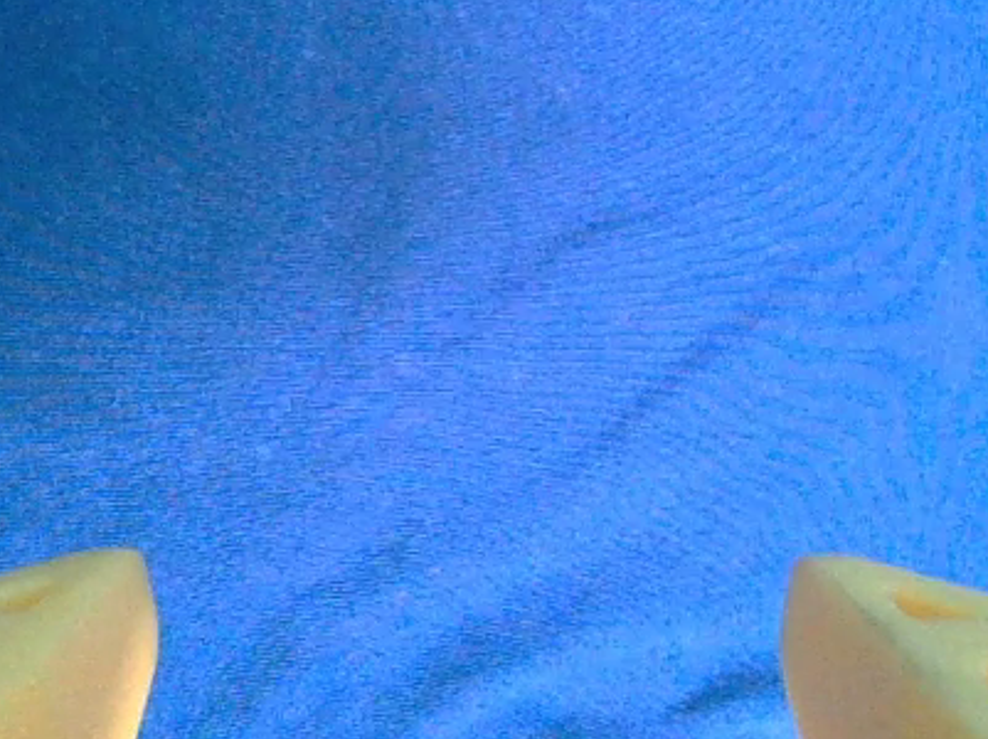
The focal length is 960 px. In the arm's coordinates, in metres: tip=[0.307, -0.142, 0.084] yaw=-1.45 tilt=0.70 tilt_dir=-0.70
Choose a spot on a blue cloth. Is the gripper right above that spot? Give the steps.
Blue cloth: at (471, 158)
Going straight down, the gripper lands at: (238, 459)
Gap right in the image ≈ 0.042 m
Gap up in the image ≈ 0.049 m
Image right, in the arm's axes = (cos(yaw), sin(yaw)) = (cos(-1.45), sin(-1.45)) = (0.121, -0.993)
Image up, in the arm's axes = (-sin(yaw), cos(yaw)) = (0.993, 0.121)
Move = gap right × image right + gap up × image up = 0.042 × (0.121, -0.993) + 0.049 × (0.993, 0.121) = (0.054, -0.036) m
New position = tip + move = (0.307, -0.142) + (0.054, -0.036) = (0.361, -0.178) m
Distance to move = √(0.054² + (-0.036)²) = 0.065 m
Lined up (within 0.02 m)? 0.065 ≥ 0.02, so no
